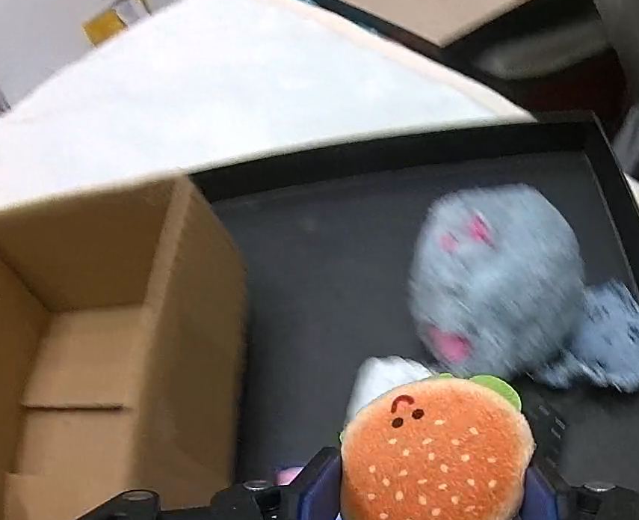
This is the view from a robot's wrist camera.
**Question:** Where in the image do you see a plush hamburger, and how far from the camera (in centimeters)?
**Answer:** x=435, y=473, 10.9 cm

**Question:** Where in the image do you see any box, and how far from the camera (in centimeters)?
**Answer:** x=65, y=358, 31.2 cm

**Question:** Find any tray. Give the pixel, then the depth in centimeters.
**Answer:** x=634, y=225, 26.2 cm

